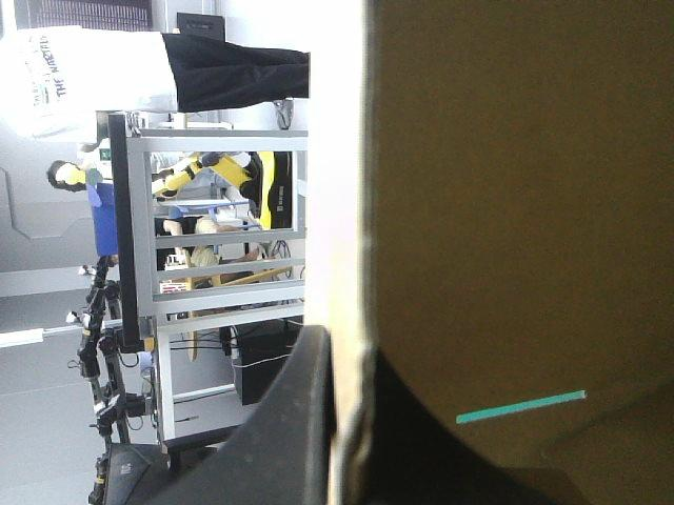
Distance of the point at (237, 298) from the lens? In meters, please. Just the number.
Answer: 1.759
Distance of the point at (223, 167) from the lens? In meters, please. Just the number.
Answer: 3.369
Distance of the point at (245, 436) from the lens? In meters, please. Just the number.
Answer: 0.075
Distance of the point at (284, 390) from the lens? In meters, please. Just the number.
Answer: 0.088
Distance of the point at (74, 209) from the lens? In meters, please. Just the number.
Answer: 4.428
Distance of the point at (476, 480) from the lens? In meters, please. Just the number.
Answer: 0.062
